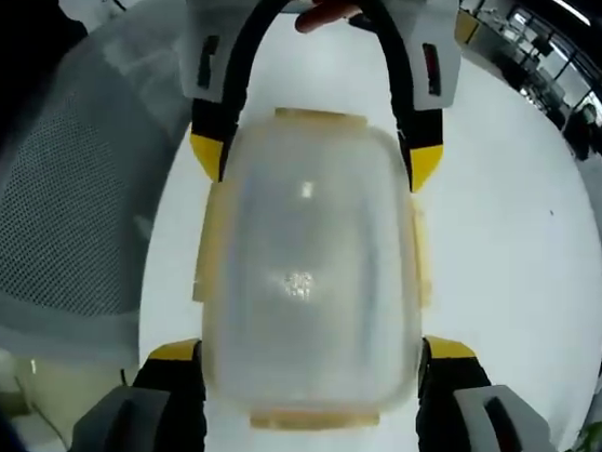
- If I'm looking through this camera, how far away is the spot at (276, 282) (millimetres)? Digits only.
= 126
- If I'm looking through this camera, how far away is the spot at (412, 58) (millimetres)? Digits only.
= 67
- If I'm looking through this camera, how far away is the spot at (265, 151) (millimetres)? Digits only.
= 154
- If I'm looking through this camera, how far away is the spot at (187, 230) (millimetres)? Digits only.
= 181
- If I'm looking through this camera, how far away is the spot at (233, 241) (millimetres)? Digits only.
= 134
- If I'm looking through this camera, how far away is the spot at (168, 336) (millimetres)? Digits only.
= 149
